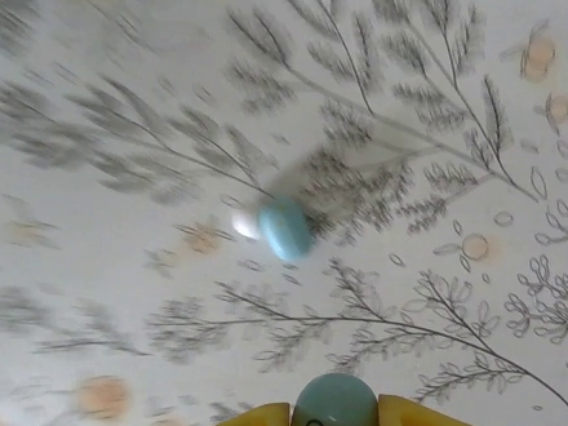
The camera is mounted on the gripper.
> Give the depth of the spot at pixel (27, 356) relative to the camera. Use centimeters.
18.8cm
> How far from the camera would you say the spot at pixel (386, 217) is (centimeters)?
17.4cm
> Need depth of the spot at pixel (269, 208) from the camera. Use centimeters.
16.5cm
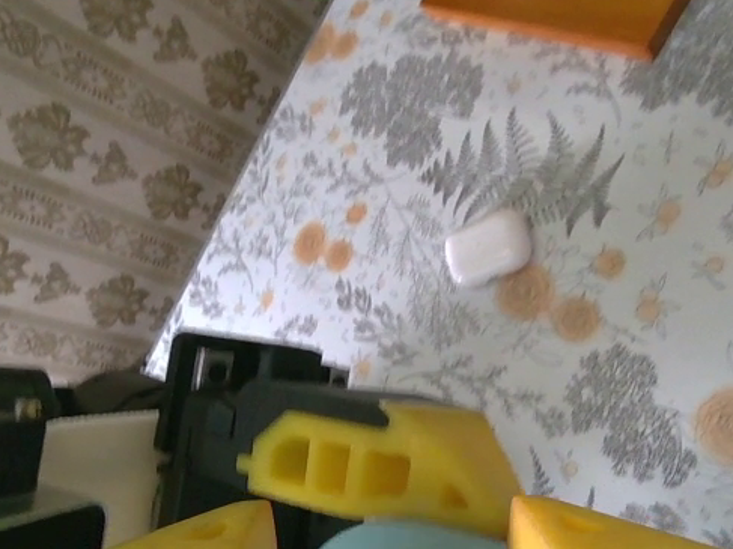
> Give the depth of the spot at pixel (631, 418) relative to the camera. Use centimeters.
32.4cm
> How far from the camera would you say the spot at pixel (154, 418) is (centimeters)?
16.3cm
> Need depth of the spot at pixel (414, 324) from the camera. Use centimeters.
43.7cm
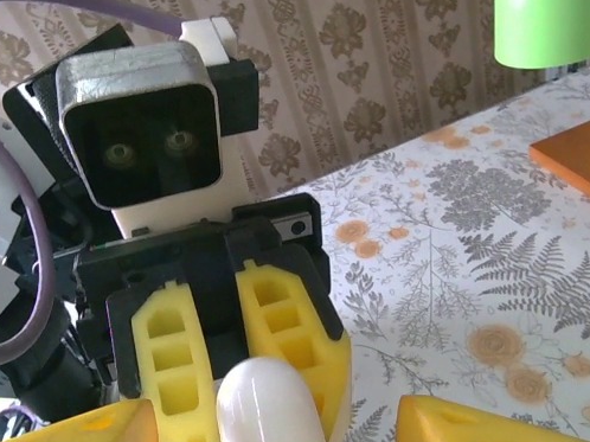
> Give the depth of the spot at pixel (453, 24) relative to the camera. Use centimeters.
69.0cm
> How far from the camera would you say the spot at pixel (52, 229) is (centimeters)?
26.1cm
> Need depth of the spot at pixel (283, 213) from the camera. Use centimeters.
18.5cm
